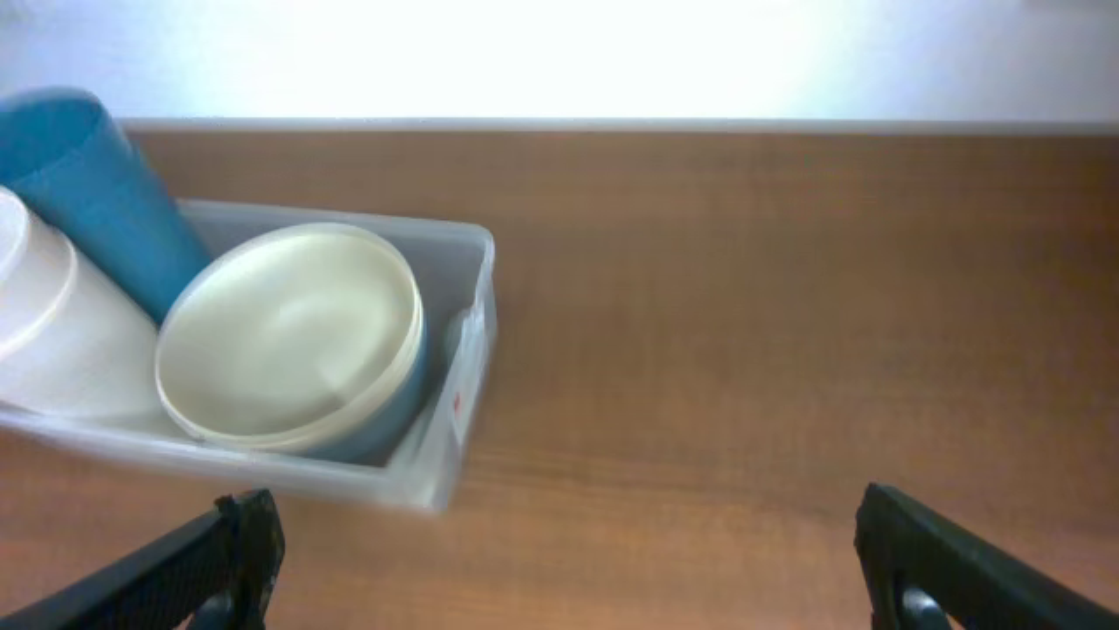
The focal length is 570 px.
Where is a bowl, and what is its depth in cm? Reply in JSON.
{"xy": [289, 350], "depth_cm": 43.7}
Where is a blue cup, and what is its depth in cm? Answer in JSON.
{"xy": [76, 172], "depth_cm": 31.6}
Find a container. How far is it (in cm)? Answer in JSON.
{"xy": [410, 480], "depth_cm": 31.4}
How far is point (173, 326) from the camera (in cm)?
37.4
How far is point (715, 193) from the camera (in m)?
0.556
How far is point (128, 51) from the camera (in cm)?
62.4
